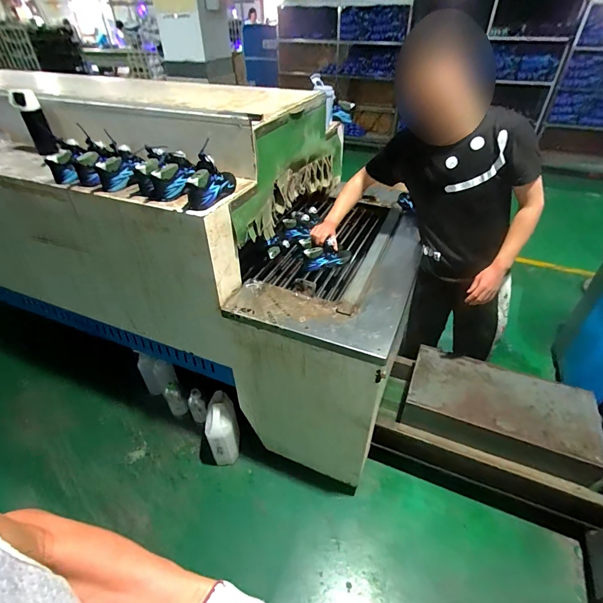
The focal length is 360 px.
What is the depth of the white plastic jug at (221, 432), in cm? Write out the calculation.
Edges: (214, 392), (229, 465)
True size across the view ≈ 32.0 cm
Apparent size = √((229 - 214)² + (465 - 392)²) = 75 px
Depth = focal length × true size / apparent size = 360 × 32.0 / 75 = 153.6 cm
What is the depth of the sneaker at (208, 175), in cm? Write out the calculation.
Edges: (208, 138), (208, 209)
True size across the view ≈ 18.7 cm
Apparent size = 209 - 138 = 71 px
Depth = focal length × true size / apparent size = 360 × 18.7 / 71 = 94.8 cm
